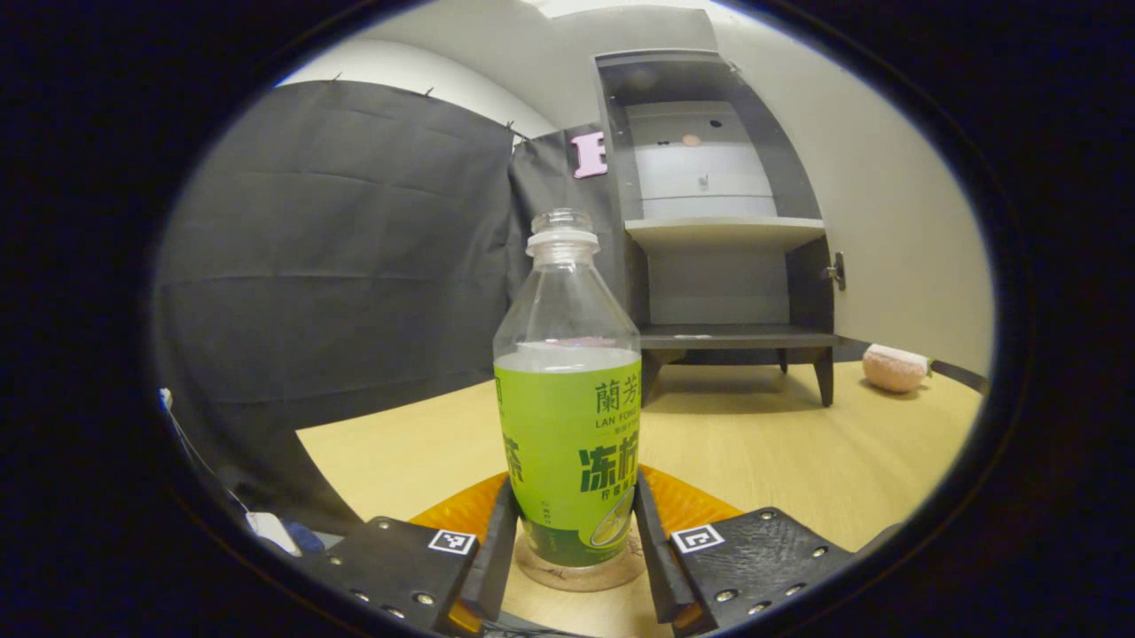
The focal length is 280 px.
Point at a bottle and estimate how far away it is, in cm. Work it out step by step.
Pixel: (565, 342)
Edge pixels: (497, 387), (640, 387)
Size in pixels = 640 - 497 = 143 px
Actual size: about 5.0 cm
Depth = focal length * actual size / size in pixels = 280 * 5.0 / 143 = 9.8 cm
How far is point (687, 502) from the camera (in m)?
0.083
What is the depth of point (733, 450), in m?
0.169
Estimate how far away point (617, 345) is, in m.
0.092
